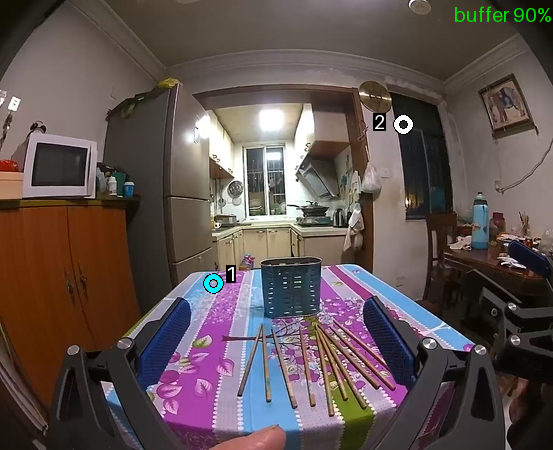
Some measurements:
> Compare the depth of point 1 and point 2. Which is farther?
point 2
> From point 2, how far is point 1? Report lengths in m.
2.198 m
